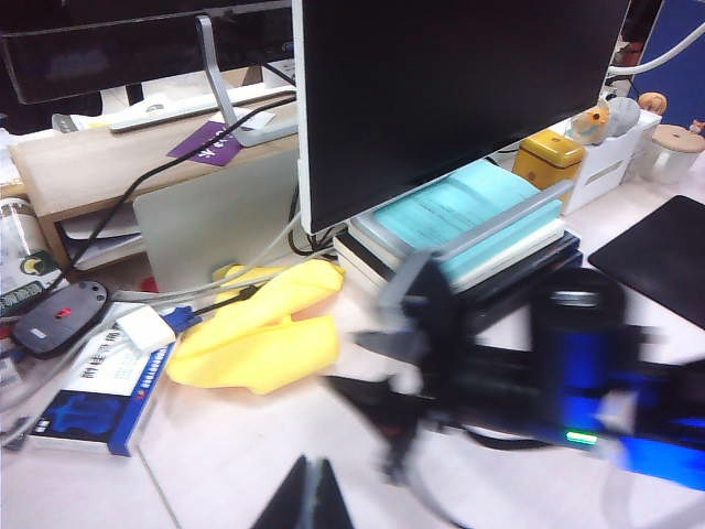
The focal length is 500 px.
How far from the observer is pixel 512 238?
0.653 m

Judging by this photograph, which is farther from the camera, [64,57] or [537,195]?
[537,195]

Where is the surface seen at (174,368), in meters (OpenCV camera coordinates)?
(-0.188, 0.103, 0.504)

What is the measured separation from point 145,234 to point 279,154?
7.33 inches

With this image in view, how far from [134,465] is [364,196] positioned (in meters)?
0.341

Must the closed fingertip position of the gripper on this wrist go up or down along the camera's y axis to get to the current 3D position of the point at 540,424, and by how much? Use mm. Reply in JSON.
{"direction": "down", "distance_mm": 60}

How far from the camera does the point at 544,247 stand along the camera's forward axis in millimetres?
696

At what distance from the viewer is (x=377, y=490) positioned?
1.549 ft

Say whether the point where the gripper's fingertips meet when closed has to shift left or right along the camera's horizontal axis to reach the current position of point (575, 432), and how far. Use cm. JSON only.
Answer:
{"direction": "right", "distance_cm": 13.5}

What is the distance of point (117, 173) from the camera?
2.059 ft

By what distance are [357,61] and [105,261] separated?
0.413m

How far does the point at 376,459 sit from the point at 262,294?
22.7 cm

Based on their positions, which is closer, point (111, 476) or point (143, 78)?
point (111, 476)

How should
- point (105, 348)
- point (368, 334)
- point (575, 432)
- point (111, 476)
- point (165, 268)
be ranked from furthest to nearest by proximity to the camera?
point (165, 268), point (105, 348), point (111, 476), point (368, 334), point (575, 432)

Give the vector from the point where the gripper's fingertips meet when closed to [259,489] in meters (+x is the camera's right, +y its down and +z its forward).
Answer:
(-0.086, 0.171, 0.373)

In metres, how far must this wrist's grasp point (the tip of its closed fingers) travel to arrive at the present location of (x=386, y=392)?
0.263

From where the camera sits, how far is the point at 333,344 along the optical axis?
56.8cm

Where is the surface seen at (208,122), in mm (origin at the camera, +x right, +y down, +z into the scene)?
(-221, -207, 725)

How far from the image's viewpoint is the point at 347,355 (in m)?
0.597

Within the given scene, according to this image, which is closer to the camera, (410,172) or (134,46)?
(410,172)

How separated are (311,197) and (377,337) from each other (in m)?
0.138

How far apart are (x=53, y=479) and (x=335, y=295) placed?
0.363 metres

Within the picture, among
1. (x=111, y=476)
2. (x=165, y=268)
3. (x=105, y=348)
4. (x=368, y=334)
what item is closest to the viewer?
(x=368, y=334)

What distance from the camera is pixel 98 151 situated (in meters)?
0.670

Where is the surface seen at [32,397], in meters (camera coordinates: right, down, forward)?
(-0.345, 0.138, 0.526)

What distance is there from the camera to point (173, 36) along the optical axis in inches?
25.01

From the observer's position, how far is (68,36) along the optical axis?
0.567 metres
